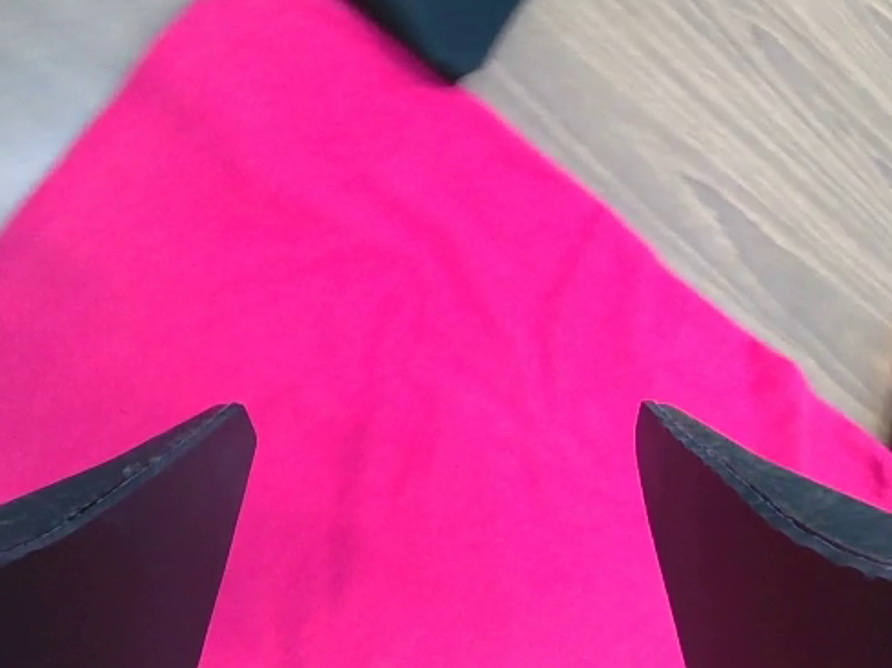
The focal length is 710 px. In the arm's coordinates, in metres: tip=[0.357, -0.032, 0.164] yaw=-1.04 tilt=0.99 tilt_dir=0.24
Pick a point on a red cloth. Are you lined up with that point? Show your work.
Red cloth: at (297, 230)
Spot straight below the gripper: (308, 396)
Error right in the picture ~ -0.005 m
Error up in the picture ~ 0.067 m
Picture right, in the arm's axes = (cos(yaw), sin(yaw)) = (cos(-1.04), sin(-1.04)) = (0.506, -0.862)
Picture up, in the arm's axes = (-sin(yaw), cos(yaw)) = (0.862, 0.506)
Move = error right * picture right + error up * picture up = -0.005 * (0.506, -0.862) + 0.067 * (0.862, 0.506) = (0.055, 0.038) m
New position = tip + move = (0.357, -0.032) + (0.055, 0.038) = (0.412, 0.006) m
Length of the move = sqrt(0.055**2 + 0.038**2) = 0.067 m
Lined up (within 0.02 m)? 0.067 >= 0.02, so no
